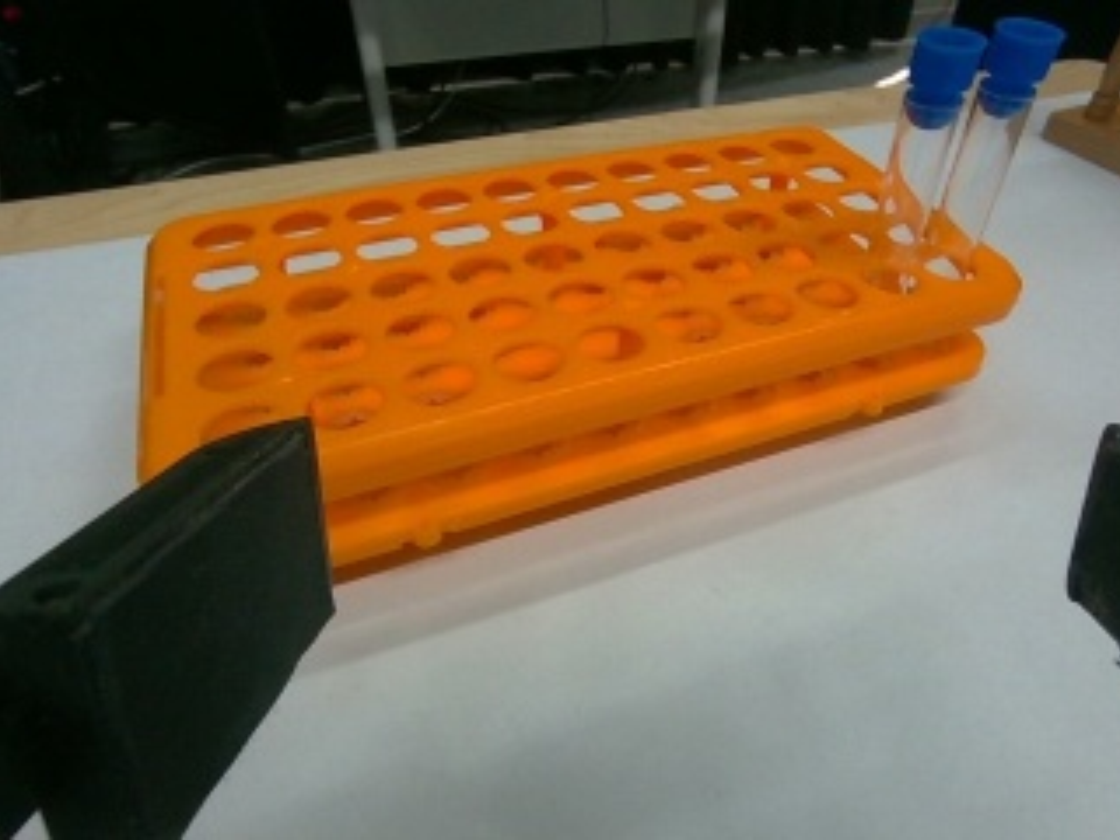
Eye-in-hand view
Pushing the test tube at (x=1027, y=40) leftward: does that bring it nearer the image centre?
Yes
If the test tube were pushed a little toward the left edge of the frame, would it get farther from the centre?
No
